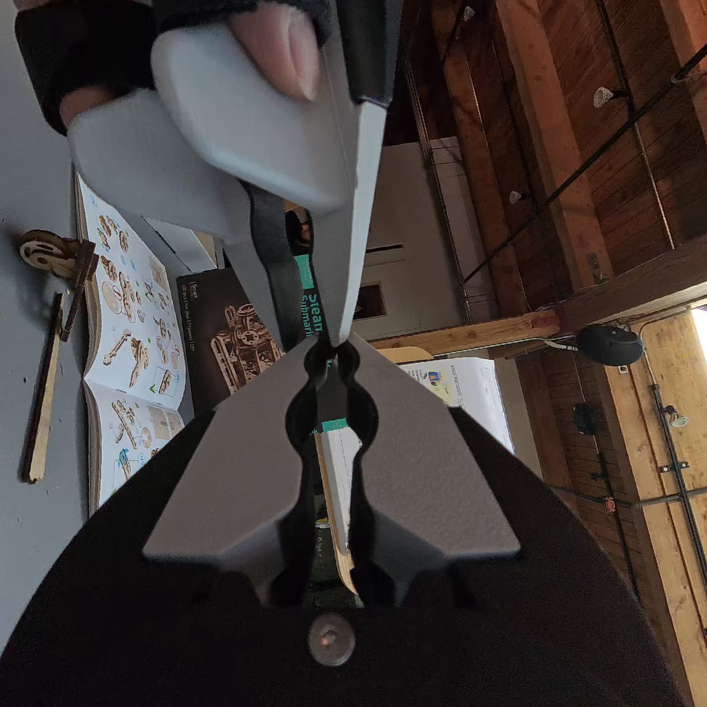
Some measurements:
Tell me how far into the scene the spot at pixel [123, 275] sits, measured from the camera. (Unit: m) A rough figure will do.
~0.3m

Depth estimate for the spot at pixel [167, 356], please. (Unit: m) A rough figure will do.
~0.3m

How much further away from here is the spot at pixel [525, 285] than the spot at pixel [508, 336] in m? A rough figure will do.
~1.5m

So is the spot at pixel [399, 482] further from the camera than 0.2m, would you say? Write 1 for yes and 0 for no.
0

